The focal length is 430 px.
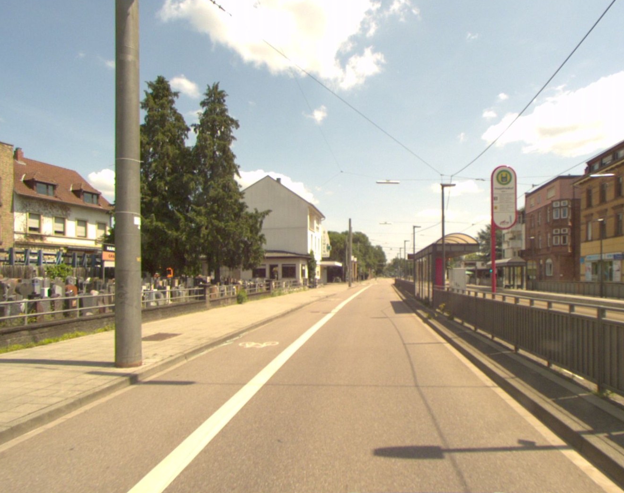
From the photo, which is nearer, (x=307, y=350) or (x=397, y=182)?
(x=307, y=350)

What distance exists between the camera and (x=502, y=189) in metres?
9.07

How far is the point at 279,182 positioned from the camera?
5507cm

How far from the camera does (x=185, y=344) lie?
33.5ft

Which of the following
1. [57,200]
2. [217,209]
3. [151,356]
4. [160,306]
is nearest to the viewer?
[151,356]

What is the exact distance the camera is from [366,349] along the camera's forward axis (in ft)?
31.2

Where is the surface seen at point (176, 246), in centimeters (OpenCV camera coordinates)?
(-940, 6, 3185)

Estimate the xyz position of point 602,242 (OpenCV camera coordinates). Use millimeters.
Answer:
(30606, -457, 42449)

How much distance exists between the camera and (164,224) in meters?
31.5

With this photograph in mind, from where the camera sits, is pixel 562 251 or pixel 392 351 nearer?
pixel 392 351

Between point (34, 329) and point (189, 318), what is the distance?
552cm

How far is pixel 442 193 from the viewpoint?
1527cm

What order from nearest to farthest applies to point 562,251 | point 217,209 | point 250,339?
point 250,339
point 217,209
point 562,251

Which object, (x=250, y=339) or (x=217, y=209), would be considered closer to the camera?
(x=250, y=339)

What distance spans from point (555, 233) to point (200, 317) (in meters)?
52.5

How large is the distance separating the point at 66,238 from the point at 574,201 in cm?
5761

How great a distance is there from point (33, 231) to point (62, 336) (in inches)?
1390

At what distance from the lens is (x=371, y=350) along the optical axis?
9377 mm

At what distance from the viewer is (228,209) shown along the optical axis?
3128 centimetres

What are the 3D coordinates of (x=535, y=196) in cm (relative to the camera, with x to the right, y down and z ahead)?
(3430, -752, 6328)

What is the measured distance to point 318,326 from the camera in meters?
14.0

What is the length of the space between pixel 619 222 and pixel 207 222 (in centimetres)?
3851

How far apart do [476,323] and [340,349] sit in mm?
3225
